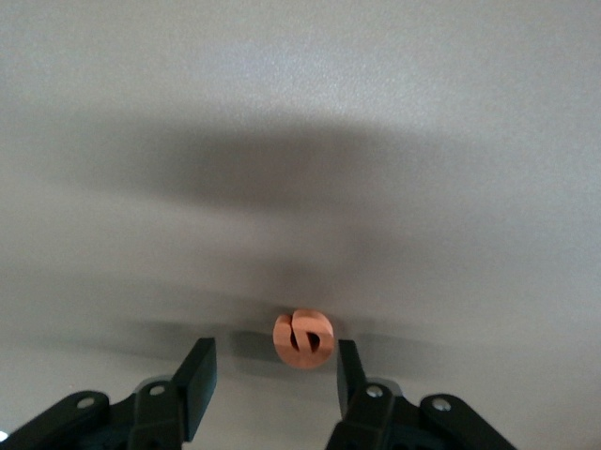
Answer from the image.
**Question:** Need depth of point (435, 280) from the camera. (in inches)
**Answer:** 6.1 inches

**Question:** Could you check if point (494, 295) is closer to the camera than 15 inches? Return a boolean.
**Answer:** true

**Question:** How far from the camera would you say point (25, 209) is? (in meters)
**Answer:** 0.153 meters

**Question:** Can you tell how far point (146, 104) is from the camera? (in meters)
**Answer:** 0.141 meters

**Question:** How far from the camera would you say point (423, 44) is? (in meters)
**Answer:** 0.133 meters

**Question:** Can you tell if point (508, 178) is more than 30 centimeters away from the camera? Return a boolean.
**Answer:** false

